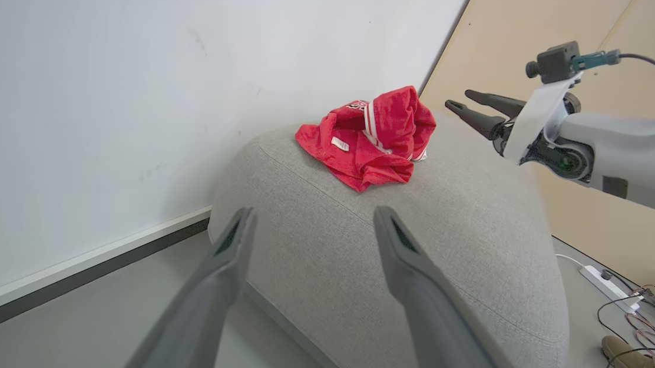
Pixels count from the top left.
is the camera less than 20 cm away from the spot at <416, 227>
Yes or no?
No
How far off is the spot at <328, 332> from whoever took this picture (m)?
That's 0.424 m.
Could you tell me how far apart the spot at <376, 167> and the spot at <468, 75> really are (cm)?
Just about 140.5 cm.
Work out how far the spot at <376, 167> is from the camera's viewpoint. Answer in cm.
The camera is 43.6 cm from the spot at <376, 167>.
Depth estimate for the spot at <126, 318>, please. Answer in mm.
Roughly 461 mm.
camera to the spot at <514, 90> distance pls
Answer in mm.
1463 mm or so.
